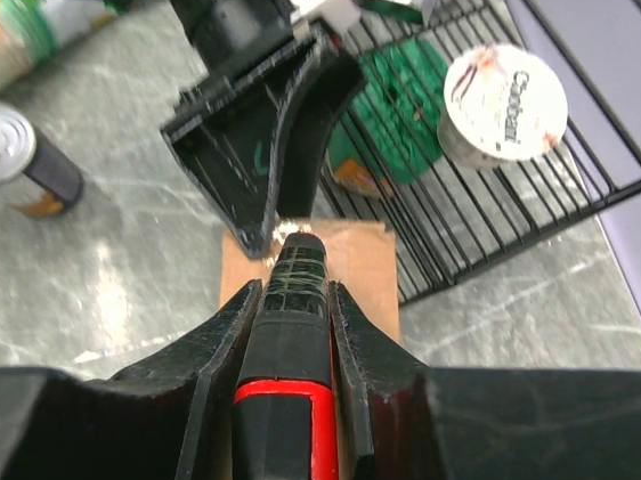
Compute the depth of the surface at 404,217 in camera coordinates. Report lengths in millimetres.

511 millimetres

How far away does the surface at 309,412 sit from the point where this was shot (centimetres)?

8.5 centimetres

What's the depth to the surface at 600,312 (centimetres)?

51.1 centimetres

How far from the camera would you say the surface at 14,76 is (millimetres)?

462 millimetres

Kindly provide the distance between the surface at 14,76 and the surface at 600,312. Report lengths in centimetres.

69.3 centimetres

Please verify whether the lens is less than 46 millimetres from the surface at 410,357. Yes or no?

no

